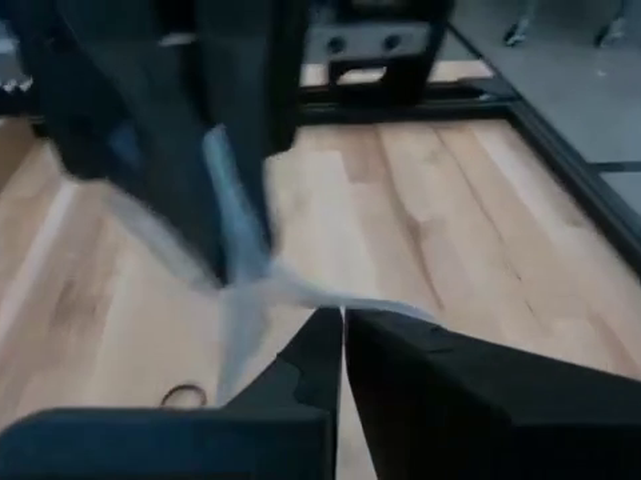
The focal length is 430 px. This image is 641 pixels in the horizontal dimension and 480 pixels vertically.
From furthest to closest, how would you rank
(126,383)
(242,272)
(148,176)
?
(126,383)
(148,176)
(242,272)

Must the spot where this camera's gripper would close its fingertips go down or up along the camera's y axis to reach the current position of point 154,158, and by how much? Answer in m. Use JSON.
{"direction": "up", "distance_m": 0.037}

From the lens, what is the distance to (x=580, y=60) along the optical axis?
8.412ft

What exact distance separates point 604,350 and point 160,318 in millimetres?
339

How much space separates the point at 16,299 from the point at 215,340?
17.3 centimetres

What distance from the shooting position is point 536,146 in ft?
1.710

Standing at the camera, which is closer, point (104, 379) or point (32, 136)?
point (104, 379)

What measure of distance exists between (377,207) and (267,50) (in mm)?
349

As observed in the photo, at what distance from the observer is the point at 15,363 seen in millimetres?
299

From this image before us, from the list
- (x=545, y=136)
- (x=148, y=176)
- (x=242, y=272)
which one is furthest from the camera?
(x=545, y=136)

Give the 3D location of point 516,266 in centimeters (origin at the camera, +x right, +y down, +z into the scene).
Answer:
(17.3, 2.3, 39.0)

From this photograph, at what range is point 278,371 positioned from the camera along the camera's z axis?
69 mm

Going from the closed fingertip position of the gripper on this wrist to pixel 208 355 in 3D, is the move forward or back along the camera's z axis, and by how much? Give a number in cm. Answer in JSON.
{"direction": "forward", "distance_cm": 20.3}

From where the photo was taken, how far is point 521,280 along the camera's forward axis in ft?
1.243

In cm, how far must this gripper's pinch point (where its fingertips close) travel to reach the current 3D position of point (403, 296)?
25.9

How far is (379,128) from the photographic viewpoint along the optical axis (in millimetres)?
551

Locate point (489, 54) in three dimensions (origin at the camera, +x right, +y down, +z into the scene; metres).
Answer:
(0.991, -1.096, 2.585)

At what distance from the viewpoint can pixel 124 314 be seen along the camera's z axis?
13.17 inches

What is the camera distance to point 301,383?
0.065 m

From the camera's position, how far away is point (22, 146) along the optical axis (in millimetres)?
471

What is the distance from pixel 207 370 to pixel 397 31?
0.251 m

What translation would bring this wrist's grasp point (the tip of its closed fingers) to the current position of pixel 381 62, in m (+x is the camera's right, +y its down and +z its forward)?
(0.017, -0.084, 0.049)

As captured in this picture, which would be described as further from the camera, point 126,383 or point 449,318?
point 449,318

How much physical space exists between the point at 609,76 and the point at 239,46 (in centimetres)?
295.5

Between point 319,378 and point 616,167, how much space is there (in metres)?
2.120

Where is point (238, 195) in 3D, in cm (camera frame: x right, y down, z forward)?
(-1.5, -0.8, 7.7)

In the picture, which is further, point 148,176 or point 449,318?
point 449,318
